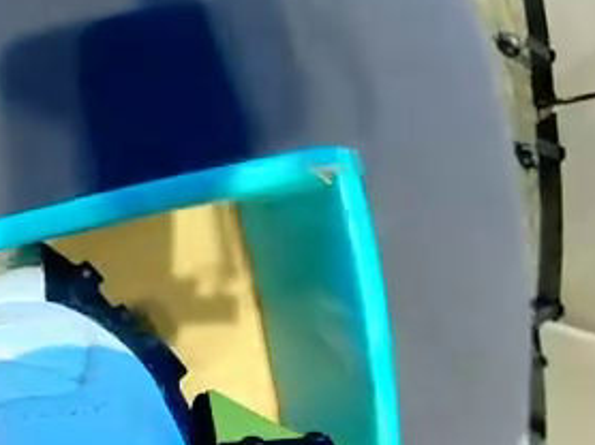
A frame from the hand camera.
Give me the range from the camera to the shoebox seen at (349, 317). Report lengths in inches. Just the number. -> 5.9
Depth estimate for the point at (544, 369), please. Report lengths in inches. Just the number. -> 53.4
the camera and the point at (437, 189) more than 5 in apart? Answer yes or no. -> Yes.
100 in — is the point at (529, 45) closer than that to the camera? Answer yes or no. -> Yes.
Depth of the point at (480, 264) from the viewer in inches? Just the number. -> 13.2
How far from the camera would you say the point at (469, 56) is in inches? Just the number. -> 12.9
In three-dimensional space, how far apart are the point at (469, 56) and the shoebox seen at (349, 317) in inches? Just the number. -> 10.6
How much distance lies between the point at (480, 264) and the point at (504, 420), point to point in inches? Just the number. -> 6.2
